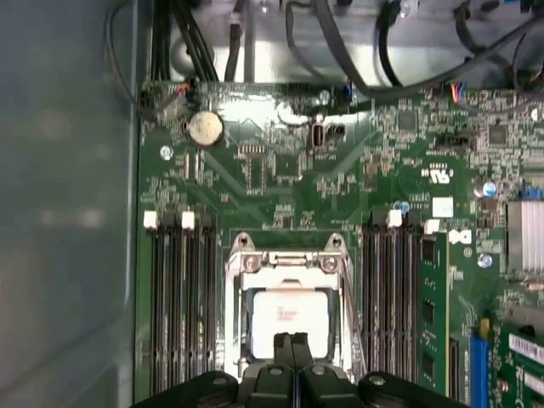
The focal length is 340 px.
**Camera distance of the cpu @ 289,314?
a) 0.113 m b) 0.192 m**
b)

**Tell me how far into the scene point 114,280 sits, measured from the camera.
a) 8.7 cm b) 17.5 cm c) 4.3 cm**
b)

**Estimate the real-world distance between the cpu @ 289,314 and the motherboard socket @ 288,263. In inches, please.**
1.1 in

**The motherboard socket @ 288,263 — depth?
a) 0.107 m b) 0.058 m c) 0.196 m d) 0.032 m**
c)

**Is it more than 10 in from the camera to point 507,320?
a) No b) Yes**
a)

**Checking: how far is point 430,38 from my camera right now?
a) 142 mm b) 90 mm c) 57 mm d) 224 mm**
d)

